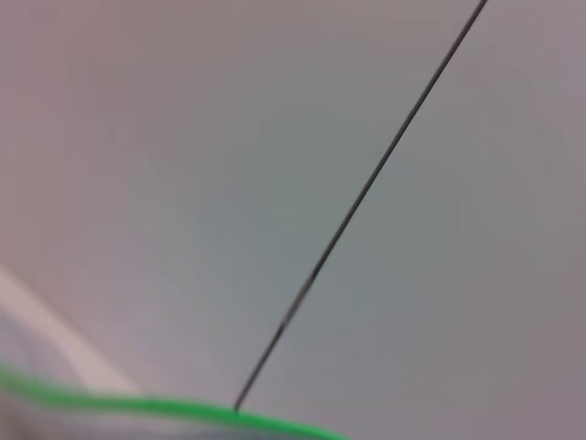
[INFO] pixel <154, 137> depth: 435 mm
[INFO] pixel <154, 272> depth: 438 mm
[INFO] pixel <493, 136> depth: 373 mm
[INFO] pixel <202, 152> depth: 426 mm
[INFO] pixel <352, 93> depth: 398 mm
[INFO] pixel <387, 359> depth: 397 mm
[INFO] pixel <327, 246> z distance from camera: 405 mm
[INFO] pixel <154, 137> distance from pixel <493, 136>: 251 mm
